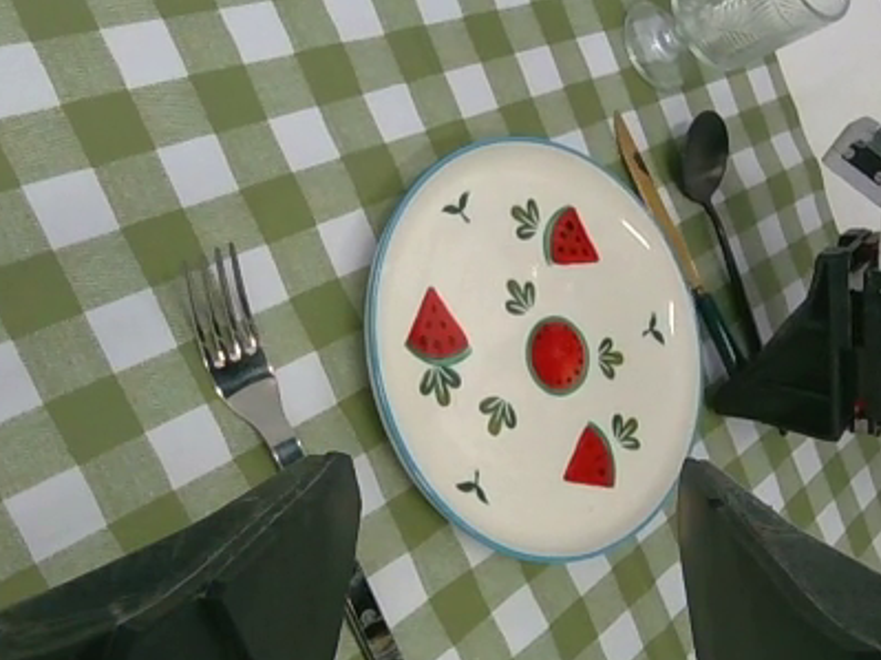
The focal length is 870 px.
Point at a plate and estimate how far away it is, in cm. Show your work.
Position in the image: (528, 349)
Edges: (439, 163), (626, 537)
Apparent size = sqrt((626 - 439)^2 + (537 - 163)^2) = 418 px
Physical size ≈ 20.3 cm
Distance = focal length * physical size / apparent size = 870 * 20.3 / 418 = 42.3 cm
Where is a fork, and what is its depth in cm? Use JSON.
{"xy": [246, 367], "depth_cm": 33.8}
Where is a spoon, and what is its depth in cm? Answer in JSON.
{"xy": [705, 168], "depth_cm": 52.3}
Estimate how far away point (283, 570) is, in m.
0.108
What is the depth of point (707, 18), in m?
0.462
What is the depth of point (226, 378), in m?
0.333
